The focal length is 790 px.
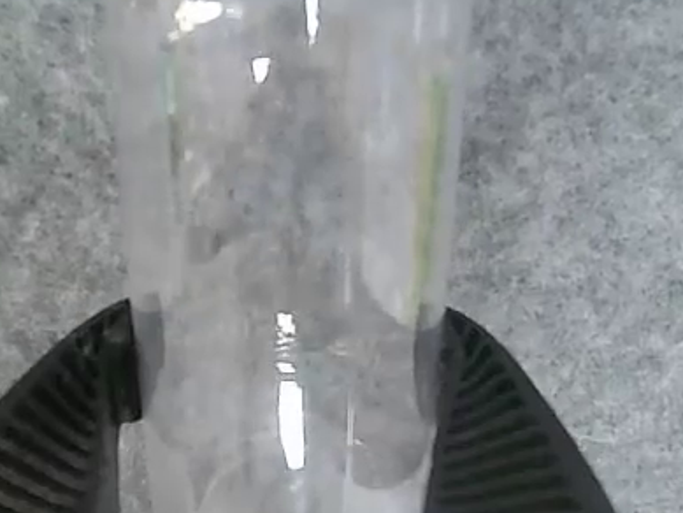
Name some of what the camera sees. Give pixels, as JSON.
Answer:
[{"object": "uncapped clear bottle", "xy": [287, 129]}]

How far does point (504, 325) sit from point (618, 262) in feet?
0.087

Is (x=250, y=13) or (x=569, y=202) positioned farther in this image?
(x=569, y=202)

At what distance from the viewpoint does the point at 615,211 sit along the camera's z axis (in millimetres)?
163

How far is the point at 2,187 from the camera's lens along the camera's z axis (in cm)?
13.9

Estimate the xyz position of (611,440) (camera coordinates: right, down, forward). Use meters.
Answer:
(0.056, 0.038, 0.175)

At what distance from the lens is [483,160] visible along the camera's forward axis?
0.155 m

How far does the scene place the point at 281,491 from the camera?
14.5cm

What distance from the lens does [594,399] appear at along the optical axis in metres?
0.172

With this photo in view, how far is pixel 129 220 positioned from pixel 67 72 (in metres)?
0.029

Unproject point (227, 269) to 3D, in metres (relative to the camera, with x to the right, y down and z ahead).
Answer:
(-0.019, 0.002, 0.134)

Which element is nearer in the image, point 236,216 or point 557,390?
point 236,216

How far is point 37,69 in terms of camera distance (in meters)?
0.135

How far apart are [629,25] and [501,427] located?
8.8 centimetres

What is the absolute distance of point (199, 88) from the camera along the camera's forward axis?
125mm

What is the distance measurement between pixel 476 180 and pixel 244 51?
0.056m

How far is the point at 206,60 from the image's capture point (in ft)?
0.403
